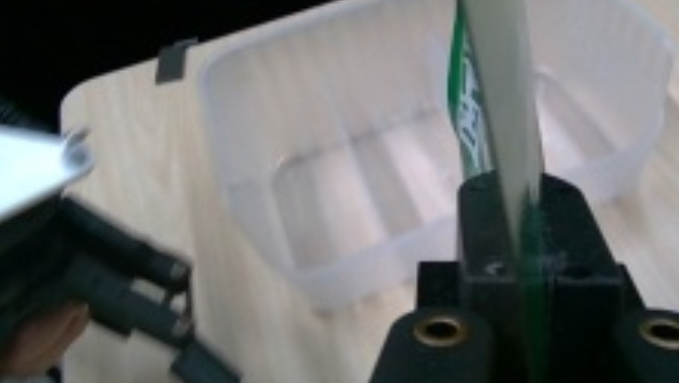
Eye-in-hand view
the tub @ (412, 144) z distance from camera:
438 mm
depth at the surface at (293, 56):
403 mm
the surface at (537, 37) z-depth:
439 mm
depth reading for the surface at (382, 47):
414 mm
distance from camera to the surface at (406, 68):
428 mm
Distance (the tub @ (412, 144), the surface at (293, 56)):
97 mm
